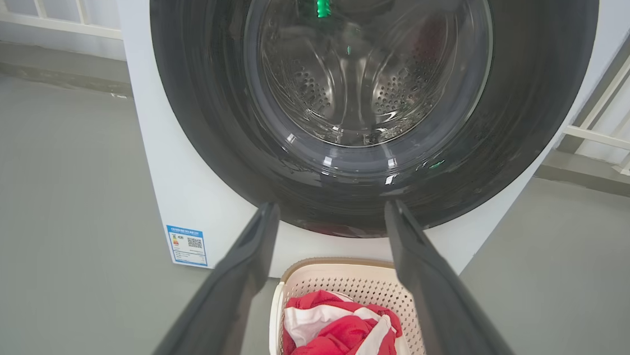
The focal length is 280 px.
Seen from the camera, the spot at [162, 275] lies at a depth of 59.5 cm.
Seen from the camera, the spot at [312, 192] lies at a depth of 42.3 cm.
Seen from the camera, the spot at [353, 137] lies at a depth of 44.2 cm.
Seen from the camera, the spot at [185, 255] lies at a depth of 58.0 cm.
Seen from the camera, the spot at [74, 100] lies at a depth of 106.0 cm.
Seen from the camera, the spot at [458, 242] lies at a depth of 50.2 cm.
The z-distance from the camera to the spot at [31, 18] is 99.4 cm.
